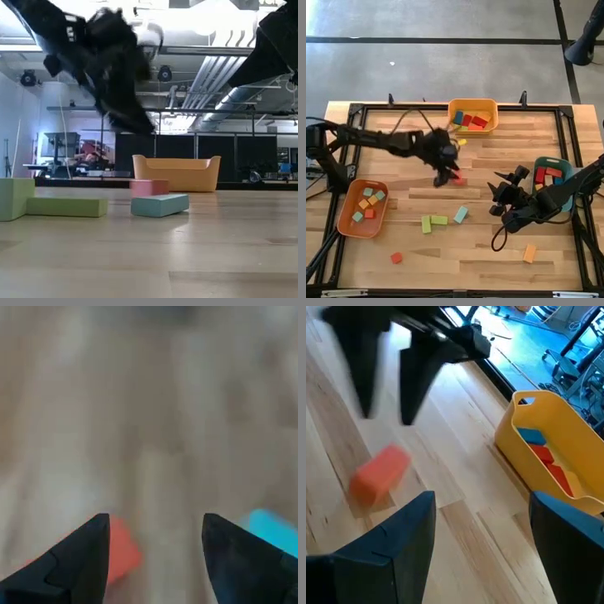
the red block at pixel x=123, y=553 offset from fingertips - Left by 1.6 cm, down by 5.6 cm and forward by 6.7 cm
